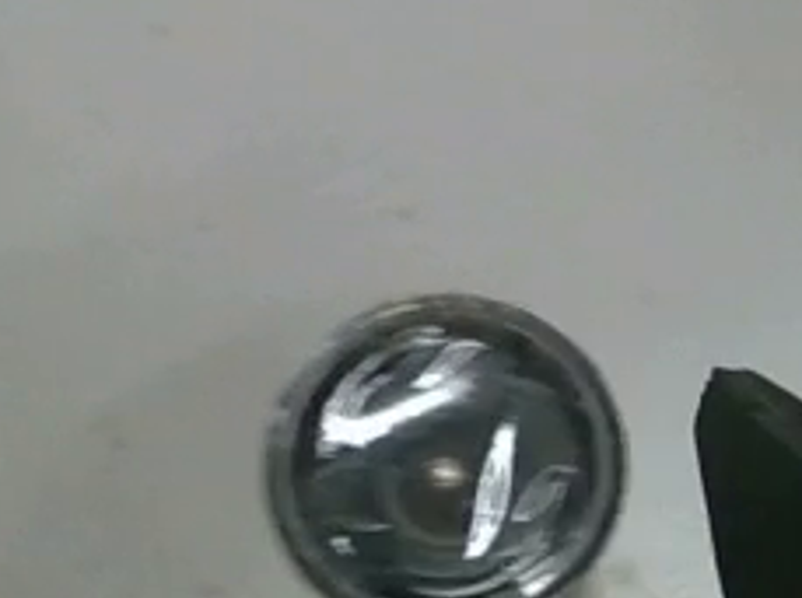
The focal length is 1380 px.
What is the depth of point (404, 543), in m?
0.23
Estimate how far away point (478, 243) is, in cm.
40.5
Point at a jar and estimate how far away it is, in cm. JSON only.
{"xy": [446, 463], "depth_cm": 23.7}
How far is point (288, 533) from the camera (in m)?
0.23
